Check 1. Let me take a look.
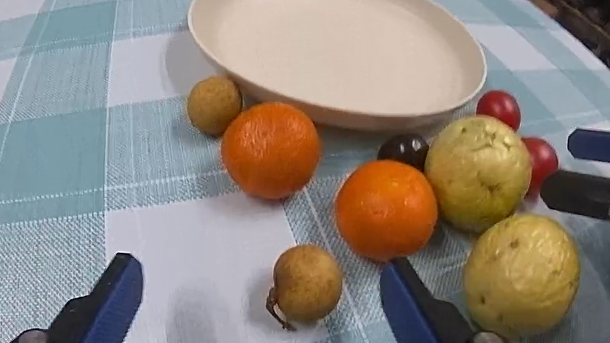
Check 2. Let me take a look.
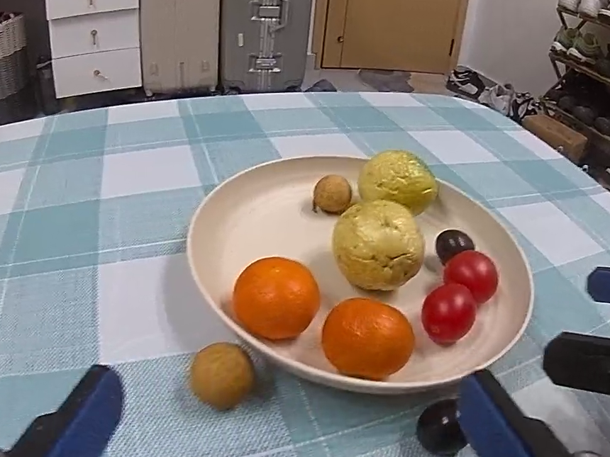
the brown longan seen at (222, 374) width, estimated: 3.1 cm.
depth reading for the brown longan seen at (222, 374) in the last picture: 18.8 cm.
